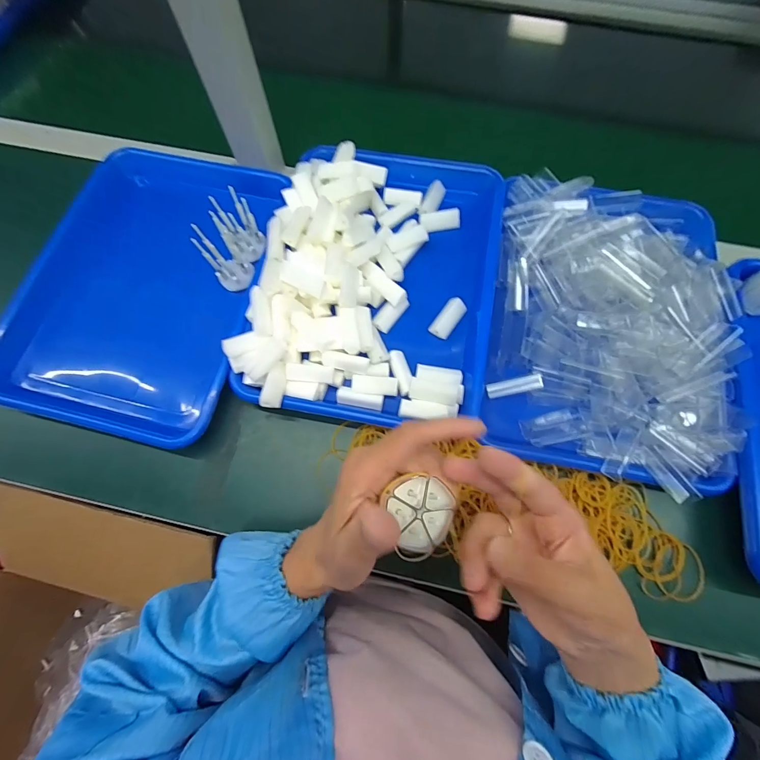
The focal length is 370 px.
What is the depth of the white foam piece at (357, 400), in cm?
36.8
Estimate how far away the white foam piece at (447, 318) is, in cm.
39.8
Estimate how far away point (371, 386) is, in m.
0.36
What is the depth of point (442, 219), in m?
0.43
